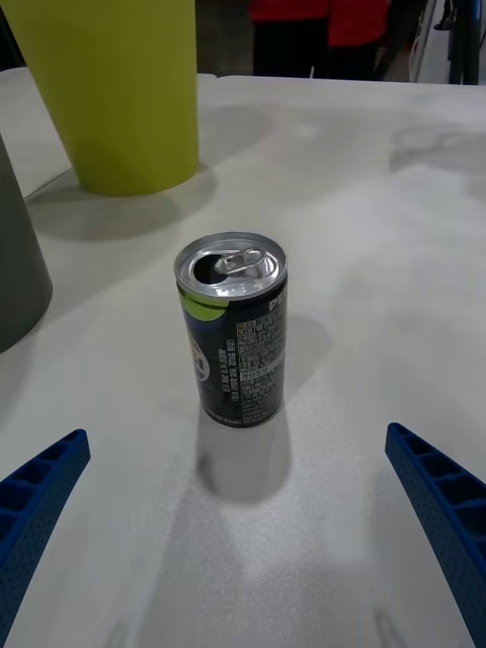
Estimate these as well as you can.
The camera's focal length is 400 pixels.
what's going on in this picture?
a small opened drink can stands on a white table between two blue gripper fingers, with a yellow-green container and a dark grey one off to the left.
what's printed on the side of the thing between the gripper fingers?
it has lots of small pale text printed on a dark background.
Q: distance between the point at [188, 530] and the can at [233, 330] (centimeters)? Reply in plain English.
My estimate is 10.6 cm.
Camera distance of the point at [94, 152] (centimeters)? Reply in plain English.
Maybe 43.2 cm.
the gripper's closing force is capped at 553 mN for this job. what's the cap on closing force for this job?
the closing force is capped at 553 mN.
does the can at [233, 330] sit further than 38 cm away from the lens
Write 1 for yes and 0 for no.
0
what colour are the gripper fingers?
dark blue
